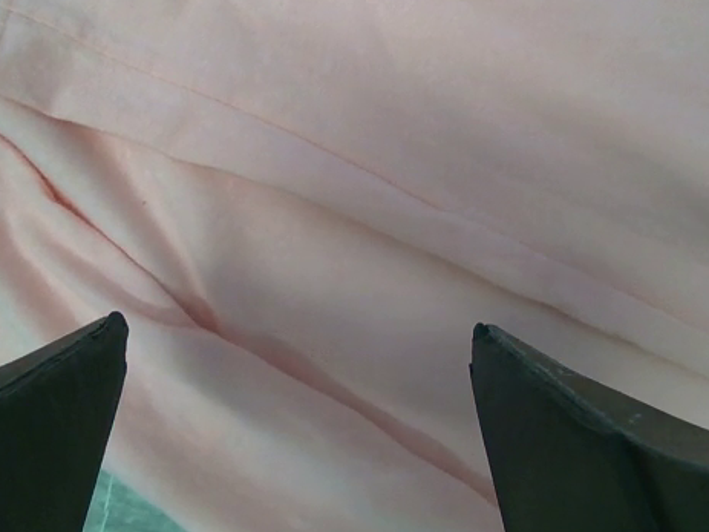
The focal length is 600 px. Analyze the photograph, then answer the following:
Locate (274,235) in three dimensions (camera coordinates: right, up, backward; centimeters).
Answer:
(-2.5, 1.0, -18.7)

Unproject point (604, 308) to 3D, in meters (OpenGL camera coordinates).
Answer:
(0.078, -0.013, -0.191)

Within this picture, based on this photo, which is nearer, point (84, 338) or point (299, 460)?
point (84, 338)

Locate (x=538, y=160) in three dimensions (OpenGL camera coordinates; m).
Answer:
(0.055, 0.032, -0.182)

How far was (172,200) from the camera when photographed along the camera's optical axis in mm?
185

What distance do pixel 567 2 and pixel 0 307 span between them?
0.20m

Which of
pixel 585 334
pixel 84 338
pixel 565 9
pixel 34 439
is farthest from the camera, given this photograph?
pixel 585 334

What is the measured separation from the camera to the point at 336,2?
17.3 centimetres

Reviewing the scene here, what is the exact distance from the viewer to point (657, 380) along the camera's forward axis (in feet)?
0.64

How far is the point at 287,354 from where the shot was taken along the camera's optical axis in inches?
7.69

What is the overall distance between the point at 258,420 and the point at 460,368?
0.227ft

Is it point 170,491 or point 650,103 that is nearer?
point 650,103

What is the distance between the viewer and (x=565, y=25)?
174 mm

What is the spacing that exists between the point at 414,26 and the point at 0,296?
0.16m

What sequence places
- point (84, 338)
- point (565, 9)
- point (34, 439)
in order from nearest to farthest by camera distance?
point (34, 439) → point (84, 338) → point (565, 9)

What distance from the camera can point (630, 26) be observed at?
0.17 metres

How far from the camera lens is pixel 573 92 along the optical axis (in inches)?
7.01

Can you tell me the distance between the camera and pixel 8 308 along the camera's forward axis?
7.53 inches

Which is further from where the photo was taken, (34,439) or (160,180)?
(160,180)

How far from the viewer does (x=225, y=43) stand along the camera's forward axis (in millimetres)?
175

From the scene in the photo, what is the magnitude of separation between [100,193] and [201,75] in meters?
0.05

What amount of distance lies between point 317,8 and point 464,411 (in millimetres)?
134

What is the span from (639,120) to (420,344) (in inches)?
3.68
